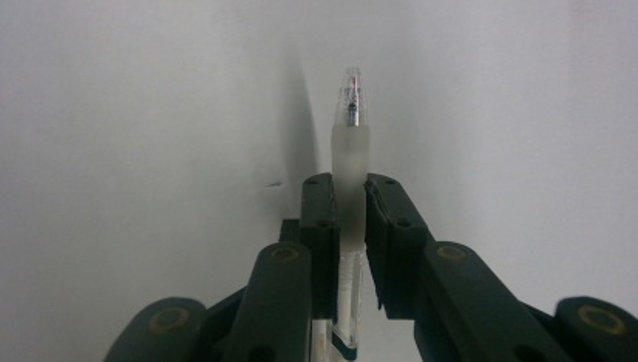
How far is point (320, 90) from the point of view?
0.121 meters

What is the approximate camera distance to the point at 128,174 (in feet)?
0.363

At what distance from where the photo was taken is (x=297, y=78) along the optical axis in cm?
11.8

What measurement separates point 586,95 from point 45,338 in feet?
0.792

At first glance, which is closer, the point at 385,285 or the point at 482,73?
the point at 385,285

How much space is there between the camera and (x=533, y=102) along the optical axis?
0.148 m

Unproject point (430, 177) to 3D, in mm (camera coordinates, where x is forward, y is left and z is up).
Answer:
(142, -47, 2)

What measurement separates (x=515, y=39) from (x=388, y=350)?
14.8 centimetres

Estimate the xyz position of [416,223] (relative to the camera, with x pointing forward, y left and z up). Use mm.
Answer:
(77, -22, -10)

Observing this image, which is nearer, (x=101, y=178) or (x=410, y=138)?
(x=101, y=178)

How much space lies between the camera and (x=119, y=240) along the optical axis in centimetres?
11.5

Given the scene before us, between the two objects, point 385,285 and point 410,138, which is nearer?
point 385,285

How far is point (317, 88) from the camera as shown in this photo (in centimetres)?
12.1

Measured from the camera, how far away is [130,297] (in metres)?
0.121

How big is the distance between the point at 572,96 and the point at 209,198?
16.5 cm

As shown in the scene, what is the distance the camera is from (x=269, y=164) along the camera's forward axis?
0.123 meters

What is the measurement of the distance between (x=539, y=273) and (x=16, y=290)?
22.4cm
